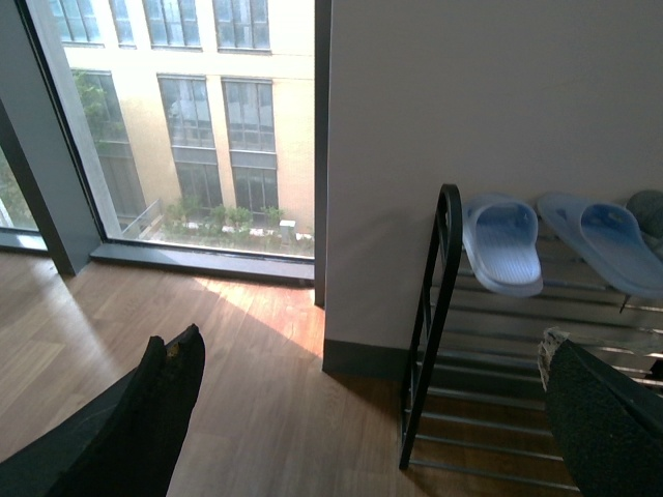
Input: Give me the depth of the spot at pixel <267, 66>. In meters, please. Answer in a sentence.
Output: The camera is separated from the spot at pixel <267, 66> by 0.904 meters.
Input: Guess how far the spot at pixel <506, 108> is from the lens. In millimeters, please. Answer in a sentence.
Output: The spot at pixel <506, 108> appears at a camera distance of 532 millimeters.
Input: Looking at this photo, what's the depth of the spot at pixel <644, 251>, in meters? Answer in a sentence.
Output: The distance from the camera to the spot at pixel <644, 251> is 0.518 meters.
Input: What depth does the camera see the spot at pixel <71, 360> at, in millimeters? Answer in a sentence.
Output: The range from the camera to the spot at pixel <71, 360> is 1031 millimeters.
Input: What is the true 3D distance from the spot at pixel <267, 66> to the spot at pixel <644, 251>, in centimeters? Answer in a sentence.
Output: In the real scene, the spot at pixel <267, 66> and the spot at pixel <644, 251> are separated by 77.6 centimeters, point to point.
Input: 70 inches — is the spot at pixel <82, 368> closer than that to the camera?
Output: Yes.
